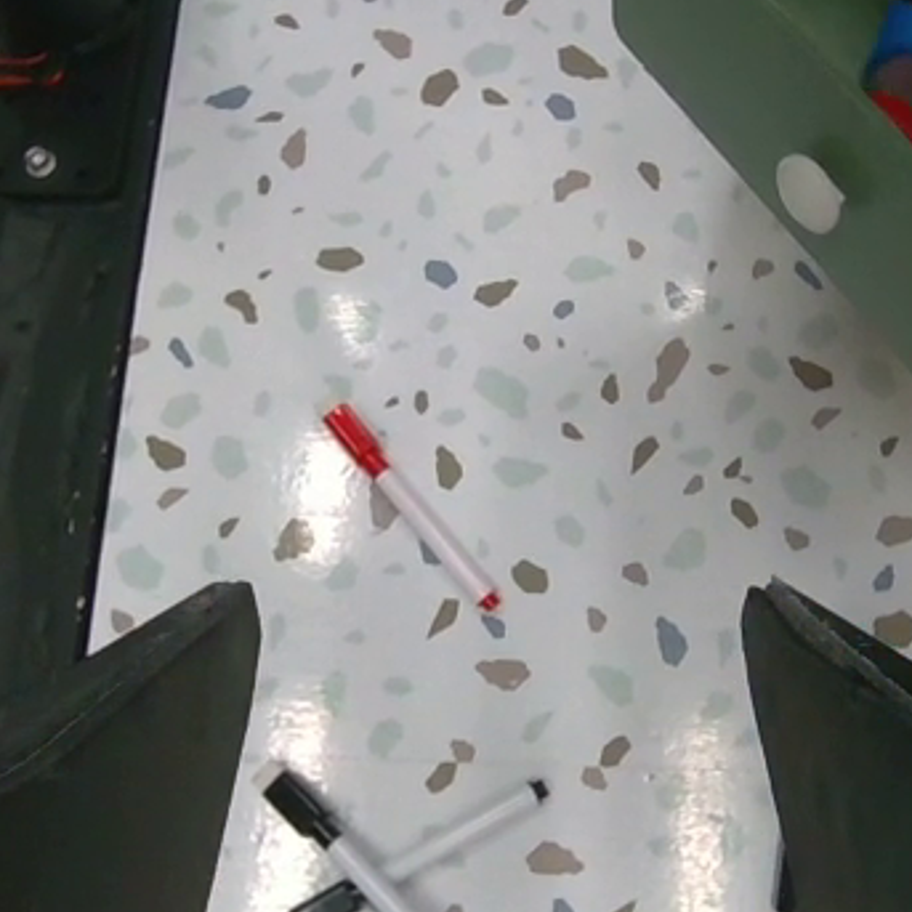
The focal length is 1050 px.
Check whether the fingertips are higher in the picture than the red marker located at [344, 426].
no

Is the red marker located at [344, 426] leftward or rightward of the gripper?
left

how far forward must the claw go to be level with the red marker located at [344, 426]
21 cm

